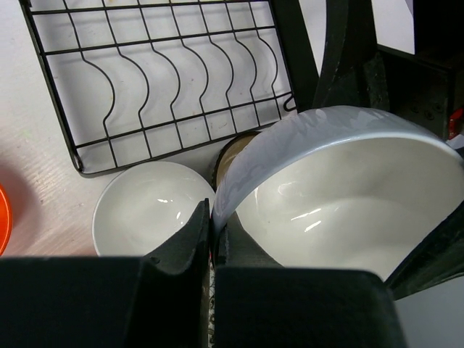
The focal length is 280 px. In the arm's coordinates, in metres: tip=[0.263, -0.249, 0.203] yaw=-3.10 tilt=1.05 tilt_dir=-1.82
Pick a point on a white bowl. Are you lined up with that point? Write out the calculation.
White bowl: at (152, 199)
Spot straight below the gripper: (151, 206)
Error right in the picture ≈ 0.000 m
Error up in the picture ≈ 0.007 m
Picture right, in the arm's axes = (cos(yaw), sin(yaw)) = (cos(-3.10), sin(-3.10)) = (-0.999, -0.042)
Picture up, in the arm's axes = (-sin(yaw), cos(yaw)) = (0.042, -0.999)
Move = error right × picture right + error up × picture up = 0.000 × (-0.999, -0.042) + 0.007 × (0.042, -0.999) = (0.000, -0.007) m
New position = tip + move = (0.263, -0.249) + (0.000, -0.007) = (0.263, -0.256) m
Length of the move = √(0.000² + (-0.007)²) = 0.007 m
Lined up (within 0.02 m)? 0.007 < 0.02, so yes
